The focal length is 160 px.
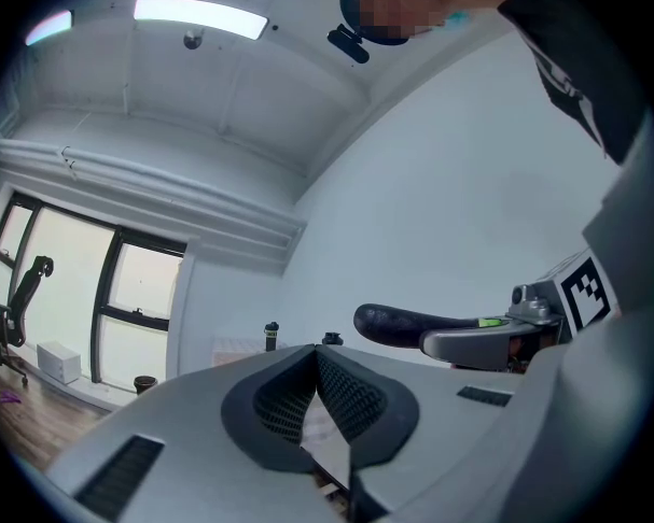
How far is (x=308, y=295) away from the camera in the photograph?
1231 mm

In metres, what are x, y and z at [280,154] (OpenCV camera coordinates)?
(-0.659, -1.553, 2.040)

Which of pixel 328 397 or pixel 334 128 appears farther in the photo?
pixel 334 128

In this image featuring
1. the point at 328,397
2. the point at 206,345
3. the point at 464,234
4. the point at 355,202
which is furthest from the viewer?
the point at 206,345

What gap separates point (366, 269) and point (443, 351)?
727mm

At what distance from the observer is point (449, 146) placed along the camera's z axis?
53.6 centimetres

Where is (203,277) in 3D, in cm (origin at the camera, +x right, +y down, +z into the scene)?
(-117.9, 15.2, 131.5)

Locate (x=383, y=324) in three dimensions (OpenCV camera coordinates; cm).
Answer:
(6.1, 6.8, 16.5)

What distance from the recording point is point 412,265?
63.5 cm

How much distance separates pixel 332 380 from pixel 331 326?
3.056ft

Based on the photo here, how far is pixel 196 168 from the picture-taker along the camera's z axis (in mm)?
1311

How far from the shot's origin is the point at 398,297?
65.8cm

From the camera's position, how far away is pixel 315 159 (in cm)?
206.5

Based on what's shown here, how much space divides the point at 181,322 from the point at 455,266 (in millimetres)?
1927

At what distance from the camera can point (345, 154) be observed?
1249mm

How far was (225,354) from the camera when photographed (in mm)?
820

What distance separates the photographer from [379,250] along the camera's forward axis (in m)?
0.789

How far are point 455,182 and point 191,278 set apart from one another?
6.516 ft

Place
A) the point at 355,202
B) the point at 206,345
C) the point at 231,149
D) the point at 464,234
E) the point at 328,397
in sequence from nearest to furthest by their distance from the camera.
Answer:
the point at 328,397 → the point at 464,234 → the point at 355,202 → the point at 206,345 → the point at 231,149

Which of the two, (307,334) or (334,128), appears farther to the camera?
(334,128)

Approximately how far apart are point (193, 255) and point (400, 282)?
1.706m

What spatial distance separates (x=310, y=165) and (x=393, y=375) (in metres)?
2.558

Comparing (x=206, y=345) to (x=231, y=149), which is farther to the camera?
(x=231, y=149)
